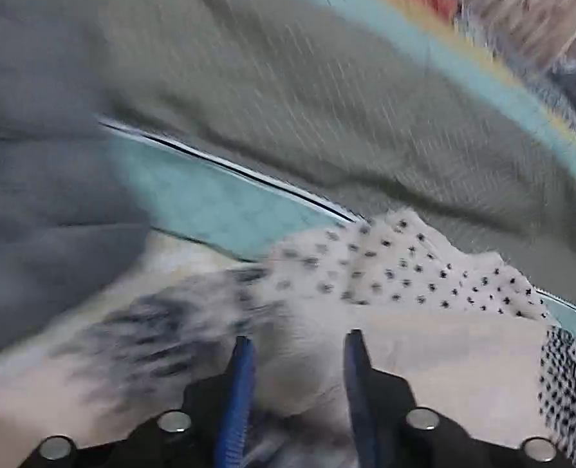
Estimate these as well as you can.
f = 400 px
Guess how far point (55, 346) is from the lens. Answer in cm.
approx. 19.7 centimetres
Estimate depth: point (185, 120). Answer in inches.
approx. 13.8 inches
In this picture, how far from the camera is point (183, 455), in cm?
approx. 7.2 centimetres
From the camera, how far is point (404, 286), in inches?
approx. 13.9 inches
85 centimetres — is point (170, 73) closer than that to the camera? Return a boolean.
true
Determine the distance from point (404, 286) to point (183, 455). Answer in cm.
approx. 30.8 centimetres
